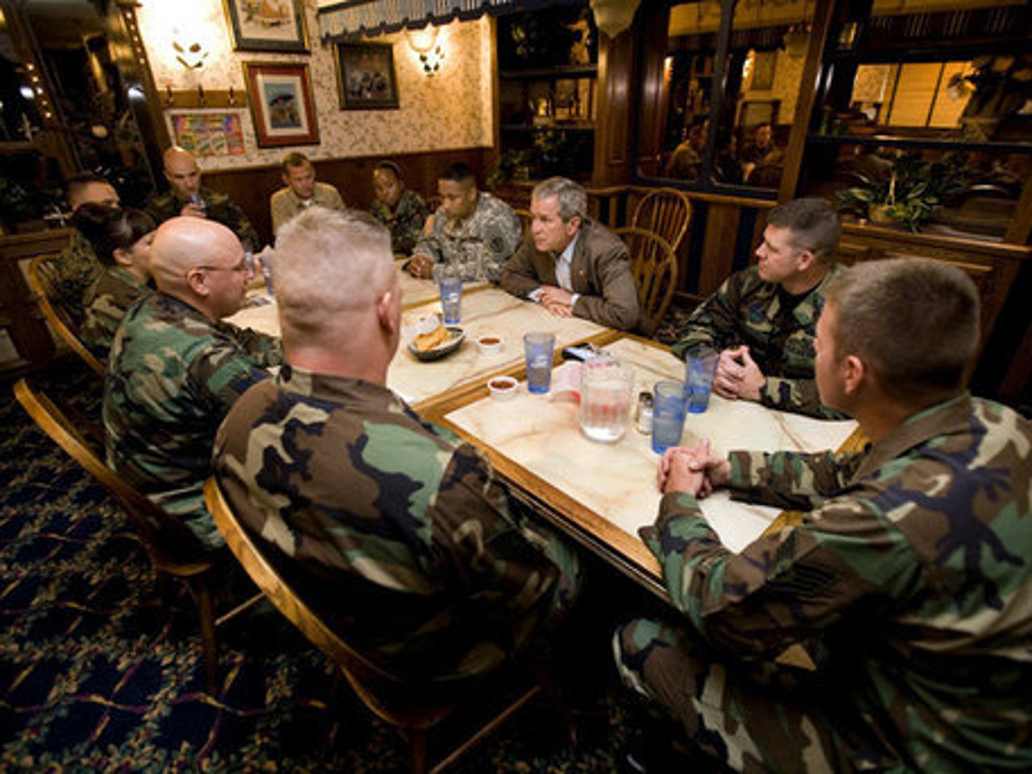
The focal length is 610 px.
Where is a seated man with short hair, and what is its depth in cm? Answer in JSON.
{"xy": [378, 481], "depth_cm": 95.2}
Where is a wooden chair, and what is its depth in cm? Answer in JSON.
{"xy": [145, 520], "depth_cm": 147.1}
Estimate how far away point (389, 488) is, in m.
0.952
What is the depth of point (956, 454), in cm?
89.8
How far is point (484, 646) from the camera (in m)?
1.194
